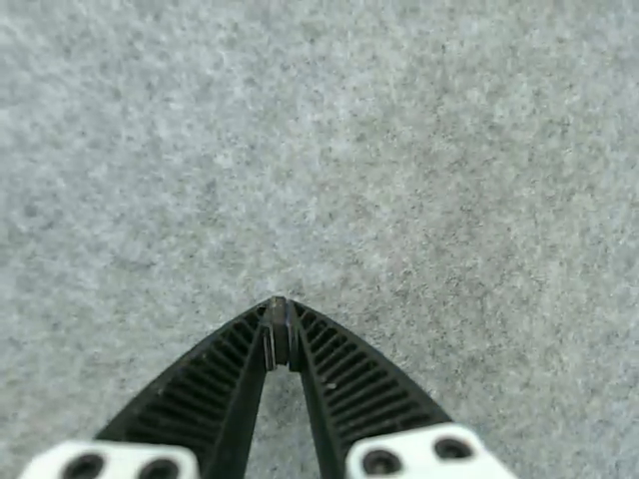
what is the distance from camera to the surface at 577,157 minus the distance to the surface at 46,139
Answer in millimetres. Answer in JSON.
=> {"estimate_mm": 46}
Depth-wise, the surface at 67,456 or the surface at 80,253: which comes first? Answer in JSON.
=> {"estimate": "surface at 67,456"}
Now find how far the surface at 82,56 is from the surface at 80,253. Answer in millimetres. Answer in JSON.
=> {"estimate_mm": 51}
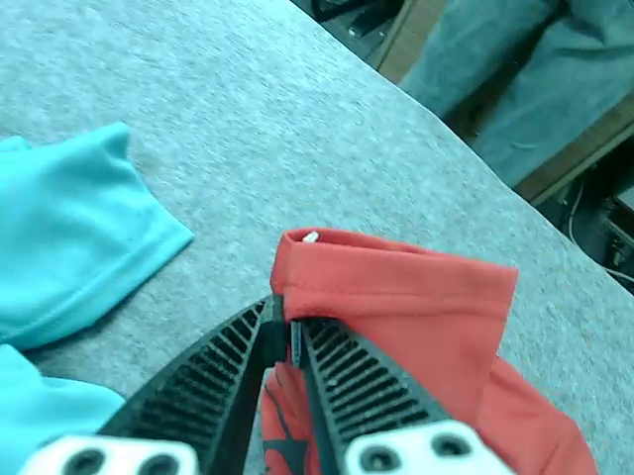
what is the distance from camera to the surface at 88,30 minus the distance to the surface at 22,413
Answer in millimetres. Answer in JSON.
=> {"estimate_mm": 145}
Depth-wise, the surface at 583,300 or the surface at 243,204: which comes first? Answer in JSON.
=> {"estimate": "surface at 243,204"}
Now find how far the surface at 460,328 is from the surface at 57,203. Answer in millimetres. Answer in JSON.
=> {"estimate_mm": 188}
